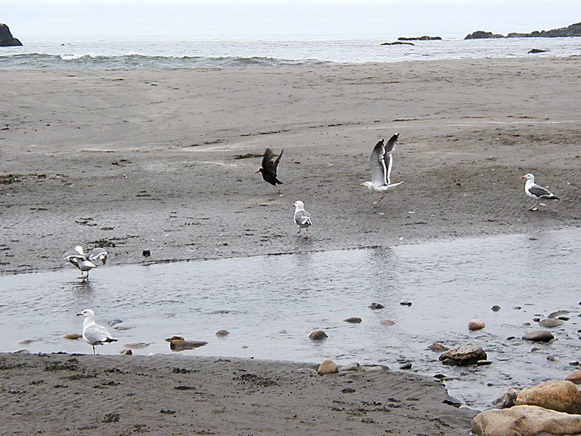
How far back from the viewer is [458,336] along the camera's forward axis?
1150cm

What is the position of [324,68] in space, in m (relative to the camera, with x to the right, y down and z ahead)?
(1.43, -6.18, 55.87)

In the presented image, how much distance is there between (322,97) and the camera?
3853 cm

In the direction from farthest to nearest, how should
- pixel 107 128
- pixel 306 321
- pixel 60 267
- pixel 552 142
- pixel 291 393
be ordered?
pixel 107 128
pixel 552 142
pixel 60 267
pixel 306 321
pixel 291 393

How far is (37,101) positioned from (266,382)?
1059 inches

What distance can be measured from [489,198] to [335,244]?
14.1 ft

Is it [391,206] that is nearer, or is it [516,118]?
[391,206]

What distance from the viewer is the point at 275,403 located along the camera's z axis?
856 cm

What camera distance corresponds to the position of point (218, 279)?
48.2ft

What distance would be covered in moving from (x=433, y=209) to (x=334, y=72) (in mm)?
31842

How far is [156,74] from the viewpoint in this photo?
49781 mm

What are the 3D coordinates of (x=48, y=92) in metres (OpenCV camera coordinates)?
(-6.80, -3.52, 37.91)

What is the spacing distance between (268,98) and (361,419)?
101 feet

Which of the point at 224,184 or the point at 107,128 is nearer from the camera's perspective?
the point at 224,184

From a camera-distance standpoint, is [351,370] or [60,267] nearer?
[351,370]

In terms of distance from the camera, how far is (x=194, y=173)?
23469mm

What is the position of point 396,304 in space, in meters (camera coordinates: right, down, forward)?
(1.04, 0.84, 13.16)

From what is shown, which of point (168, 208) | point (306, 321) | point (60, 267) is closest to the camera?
point (306, 321)

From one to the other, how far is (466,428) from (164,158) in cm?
1778

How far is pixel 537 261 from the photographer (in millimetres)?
15820

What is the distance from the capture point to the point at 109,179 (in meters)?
22.7

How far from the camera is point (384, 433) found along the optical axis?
7602mm

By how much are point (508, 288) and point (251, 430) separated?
22.9 feet
